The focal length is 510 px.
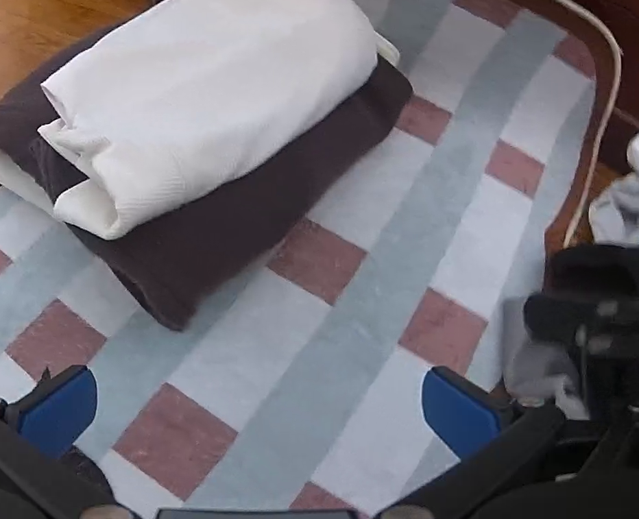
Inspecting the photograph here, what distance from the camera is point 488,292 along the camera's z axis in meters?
0.454

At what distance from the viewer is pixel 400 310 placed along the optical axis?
0.434 meters

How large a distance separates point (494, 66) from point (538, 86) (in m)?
0.052

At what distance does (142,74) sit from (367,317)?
0.265 meters

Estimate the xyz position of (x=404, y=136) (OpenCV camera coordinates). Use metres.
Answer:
(0.088, -0.124, 0.509)

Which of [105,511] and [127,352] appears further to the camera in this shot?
[127,352]

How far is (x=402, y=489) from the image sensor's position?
1.164ft

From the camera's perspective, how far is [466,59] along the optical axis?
497mm

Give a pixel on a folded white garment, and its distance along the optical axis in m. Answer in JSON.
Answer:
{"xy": [214, 101], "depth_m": 0.359}

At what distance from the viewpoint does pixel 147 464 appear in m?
0.338

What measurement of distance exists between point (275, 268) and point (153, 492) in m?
0.209

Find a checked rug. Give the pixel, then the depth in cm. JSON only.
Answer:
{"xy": [317, 335], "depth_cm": 41.3}

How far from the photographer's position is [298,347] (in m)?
0.406

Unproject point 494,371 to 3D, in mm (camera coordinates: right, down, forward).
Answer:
(150, 93, 411)

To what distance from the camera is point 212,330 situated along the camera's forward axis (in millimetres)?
405

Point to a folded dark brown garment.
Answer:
(220, 225)

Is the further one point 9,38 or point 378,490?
point 9,38

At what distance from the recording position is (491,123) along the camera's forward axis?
20.46 inches
